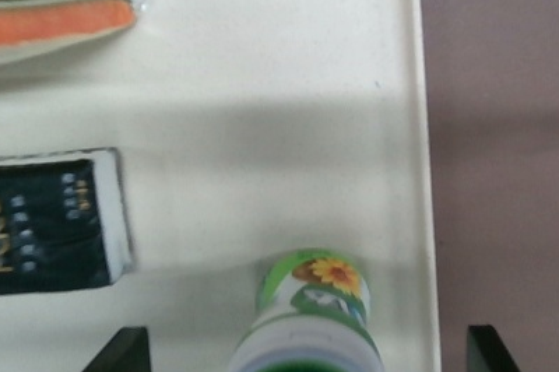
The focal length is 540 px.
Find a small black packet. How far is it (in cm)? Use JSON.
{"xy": [35, 223], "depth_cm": 20.6}
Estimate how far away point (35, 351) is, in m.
0.25
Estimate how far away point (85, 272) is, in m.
0.21
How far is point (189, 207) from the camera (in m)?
0.24
